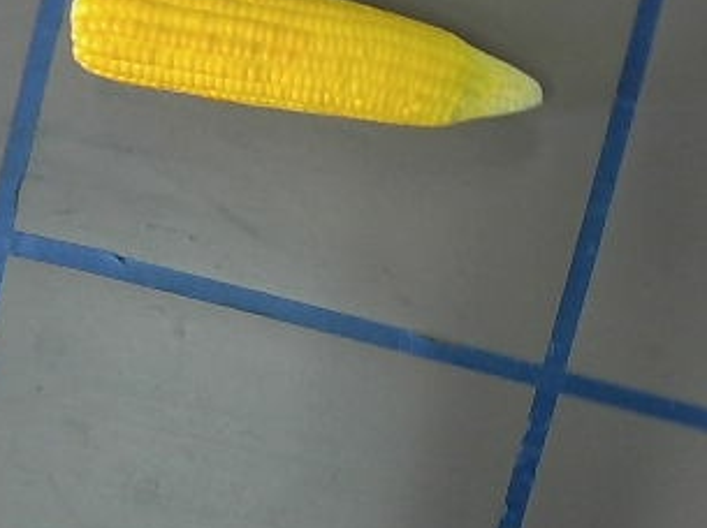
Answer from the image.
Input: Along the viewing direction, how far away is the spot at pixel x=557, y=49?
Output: The camera is 44.3 centimetres from the spot at pixel x=557, y=49.
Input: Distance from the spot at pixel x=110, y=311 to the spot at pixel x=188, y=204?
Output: Roughly 5.6 centimetres in a straight line.
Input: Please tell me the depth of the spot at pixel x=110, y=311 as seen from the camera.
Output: Roughly 46.8 centimetres.
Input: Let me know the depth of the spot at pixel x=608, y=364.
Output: Roughly 45.8 centimetres.
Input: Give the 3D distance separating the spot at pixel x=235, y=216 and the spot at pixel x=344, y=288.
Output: About 5.5 centimetres.
